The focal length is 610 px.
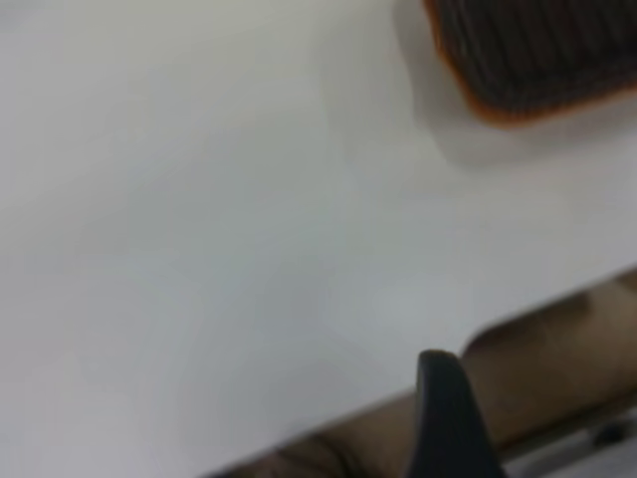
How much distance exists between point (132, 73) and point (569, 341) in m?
1.129

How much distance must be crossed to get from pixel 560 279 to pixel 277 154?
0.278m

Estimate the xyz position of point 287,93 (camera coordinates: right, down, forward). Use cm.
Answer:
(-3.7, -14.8, 59.0)

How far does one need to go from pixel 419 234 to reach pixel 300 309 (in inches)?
4.98

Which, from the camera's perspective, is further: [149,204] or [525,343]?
[525,343]

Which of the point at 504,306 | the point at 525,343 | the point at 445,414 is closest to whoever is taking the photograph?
the point at 445,414

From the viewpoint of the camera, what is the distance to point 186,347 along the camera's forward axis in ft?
1.779

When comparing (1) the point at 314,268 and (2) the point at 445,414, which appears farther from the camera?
(1) the point at 314,268

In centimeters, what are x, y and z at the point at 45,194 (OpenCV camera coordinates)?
(-26.6, -4.9, 58.6)

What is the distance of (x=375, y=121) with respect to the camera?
0.576 m

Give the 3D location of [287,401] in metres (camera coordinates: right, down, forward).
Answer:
(-0.033, 0.134, 0.525)

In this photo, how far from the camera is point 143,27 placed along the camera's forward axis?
0.619 meters

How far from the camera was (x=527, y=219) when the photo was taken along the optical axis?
1.786 feet

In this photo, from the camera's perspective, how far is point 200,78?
0.601m

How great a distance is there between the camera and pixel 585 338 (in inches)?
54.02

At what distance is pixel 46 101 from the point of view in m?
0.608

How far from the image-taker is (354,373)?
20.70 inches

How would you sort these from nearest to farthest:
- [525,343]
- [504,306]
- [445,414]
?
[445,414]
[504,306]
[525,343]

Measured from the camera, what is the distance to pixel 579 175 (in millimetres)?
550

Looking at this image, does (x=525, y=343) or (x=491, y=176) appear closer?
(x=491, y=176)

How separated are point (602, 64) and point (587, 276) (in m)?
0.176

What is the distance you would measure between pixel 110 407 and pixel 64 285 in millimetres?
121

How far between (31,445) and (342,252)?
1.045 feet
